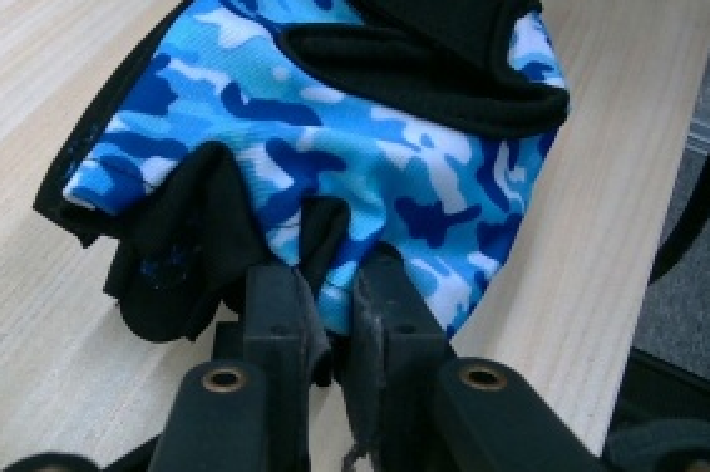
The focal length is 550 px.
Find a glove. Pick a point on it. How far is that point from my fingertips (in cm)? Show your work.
Where the fingertips would meet: pixel (322, 289), depth ~ 11.4 cm
Glove: pixel (324, 119), depth ~ 9.6 cm
Ahead = object depth - fingertip depth = 9.6 - 11.4 = -1.8 cm
Right of the fingertips ~ -0.1 cm
Down from the fingertips ~ -3.1 cm
Straight-line distance = sqrt(ahead**2 + right**2 + down**2) = sqrt((-1.8)**2 + (-0.1)**2 + (-3.1)**2) = 3.6 cm
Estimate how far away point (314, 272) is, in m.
0.096
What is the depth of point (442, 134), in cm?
9.6
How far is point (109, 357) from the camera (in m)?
0.140
